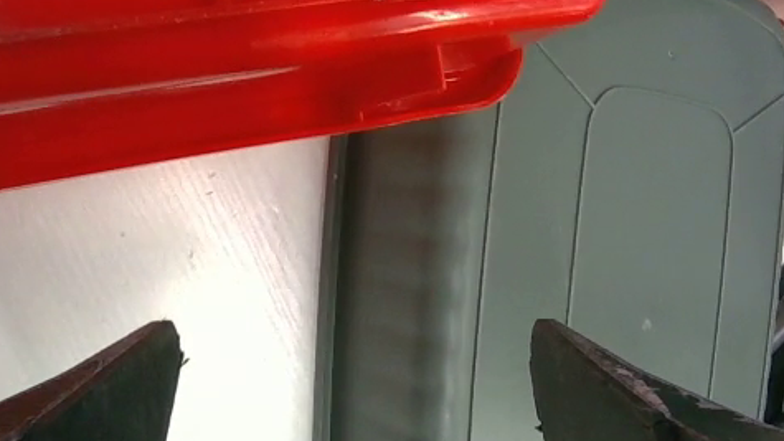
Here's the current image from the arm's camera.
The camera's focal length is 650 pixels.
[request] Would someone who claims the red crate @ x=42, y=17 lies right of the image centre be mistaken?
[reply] yes
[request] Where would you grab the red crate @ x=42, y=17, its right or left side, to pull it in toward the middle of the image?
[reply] right
